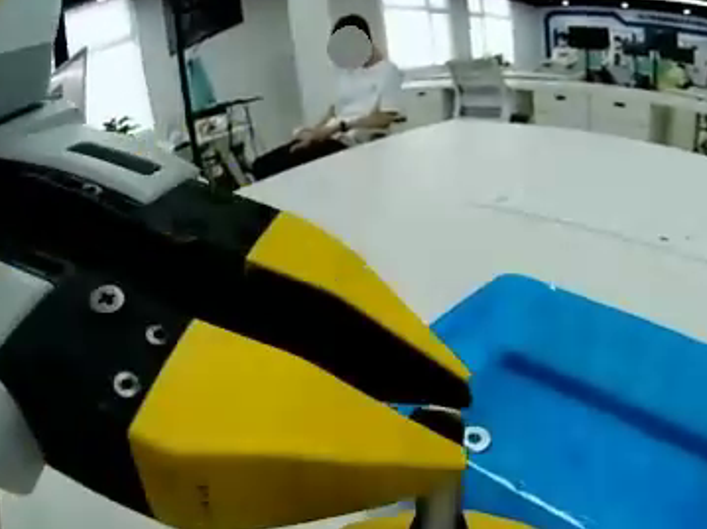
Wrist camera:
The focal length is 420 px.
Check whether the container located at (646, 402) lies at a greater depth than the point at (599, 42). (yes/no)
No.

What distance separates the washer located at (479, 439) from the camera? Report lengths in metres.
Looks like 0.185 m.

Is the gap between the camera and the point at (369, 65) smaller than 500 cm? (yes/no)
Yes.

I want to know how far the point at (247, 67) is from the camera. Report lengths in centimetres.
Roughly 404.4 cm.

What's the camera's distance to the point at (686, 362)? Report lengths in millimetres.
It's 147 mm away.

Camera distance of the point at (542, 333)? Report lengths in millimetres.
Depth: 213 mm.

